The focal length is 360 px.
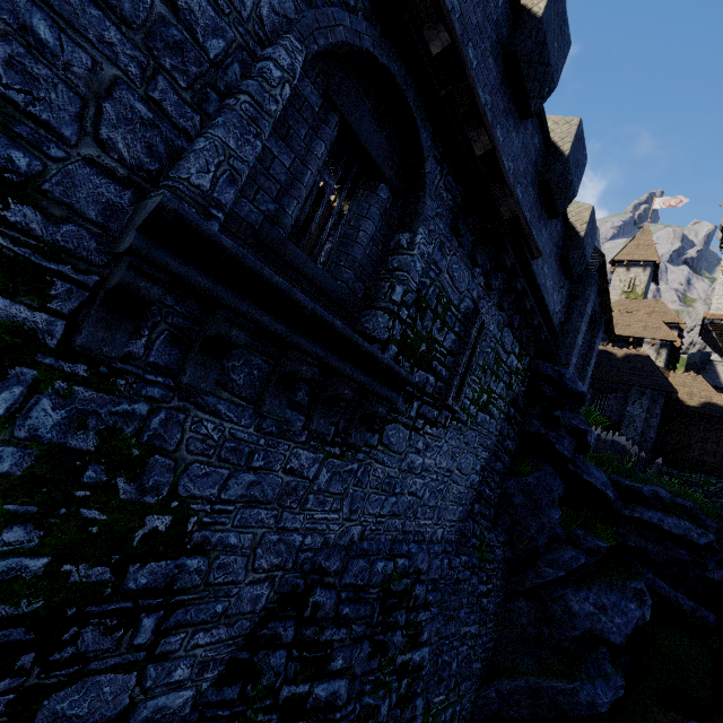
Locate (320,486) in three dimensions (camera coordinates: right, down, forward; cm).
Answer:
(-63, 189, 548)

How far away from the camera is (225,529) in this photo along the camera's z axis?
4.38 meters

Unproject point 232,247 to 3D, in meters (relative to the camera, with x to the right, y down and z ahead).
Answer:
(-1.15, -1.01, 3.20)

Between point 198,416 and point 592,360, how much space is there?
63.3 ft

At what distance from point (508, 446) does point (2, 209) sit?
11.8 metres

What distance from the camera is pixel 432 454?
7.95m

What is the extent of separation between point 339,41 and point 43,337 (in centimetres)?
449

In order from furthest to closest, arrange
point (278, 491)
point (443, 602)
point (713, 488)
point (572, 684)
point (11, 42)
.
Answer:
point (713, 488)
point (572, 684)
point (443, 602)
point (278, 491)
point (11, 42)

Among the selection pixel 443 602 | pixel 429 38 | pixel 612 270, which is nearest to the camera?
pixel 429 38

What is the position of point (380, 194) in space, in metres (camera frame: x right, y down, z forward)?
(0.30, -2.70, 5.86)

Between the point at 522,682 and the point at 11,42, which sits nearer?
the point at 11,42

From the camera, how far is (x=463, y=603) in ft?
31.8

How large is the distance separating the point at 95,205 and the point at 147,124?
0.84 meters

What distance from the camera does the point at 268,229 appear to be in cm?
443

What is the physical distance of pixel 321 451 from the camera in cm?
537

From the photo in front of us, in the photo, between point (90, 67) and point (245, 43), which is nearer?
point (90, 67)

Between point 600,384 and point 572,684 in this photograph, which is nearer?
point 572,684

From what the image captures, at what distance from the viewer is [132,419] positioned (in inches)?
135

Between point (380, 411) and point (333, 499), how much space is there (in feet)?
5.33

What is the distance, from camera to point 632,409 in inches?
869

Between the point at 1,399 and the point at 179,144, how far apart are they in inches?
101

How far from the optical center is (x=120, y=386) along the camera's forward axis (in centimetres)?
329

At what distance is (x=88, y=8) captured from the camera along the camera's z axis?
8.89 feet
